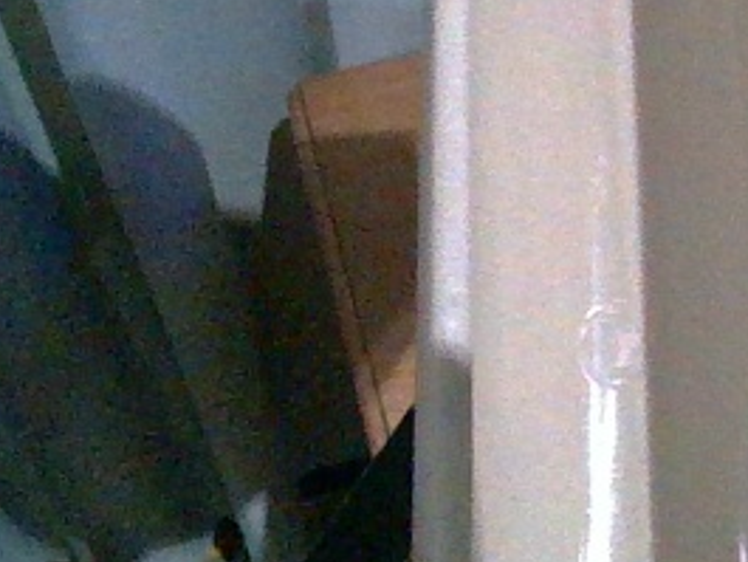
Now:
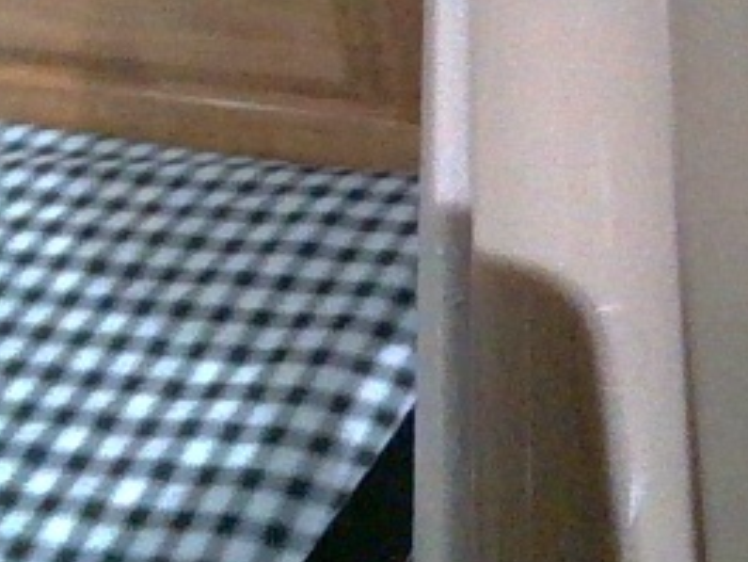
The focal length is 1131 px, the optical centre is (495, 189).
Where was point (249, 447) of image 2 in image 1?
out of view
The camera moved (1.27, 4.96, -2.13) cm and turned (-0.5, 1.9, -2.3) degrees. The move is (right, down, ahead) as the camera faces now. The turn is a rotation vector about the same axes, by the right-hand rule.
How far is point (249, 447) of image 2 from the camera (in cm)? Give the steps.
Same point in image 1: out of view, so can't triangulate
Estimated depth ≈ 48.4 cm
